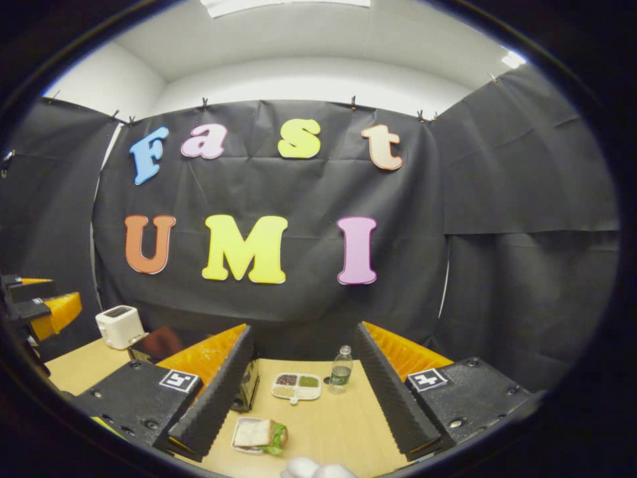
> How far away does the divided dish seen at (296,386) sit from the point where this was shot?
approximately 52.5 cm
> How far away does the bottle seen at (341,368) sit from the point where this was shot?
approximately 50.3 cm
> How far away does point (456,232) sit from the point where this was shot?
approximately 74.5 cm
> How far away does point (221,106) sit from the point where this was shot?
approximately 82.0 cm
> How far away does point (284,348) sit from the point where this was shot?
approximately 75.6 cm
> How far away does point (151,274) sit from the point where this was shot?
approximately 69.6 cm
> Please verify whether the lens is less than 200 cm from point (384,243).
yes
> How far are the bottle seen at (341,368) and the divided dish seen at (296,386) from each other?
approximately 17.4 cm
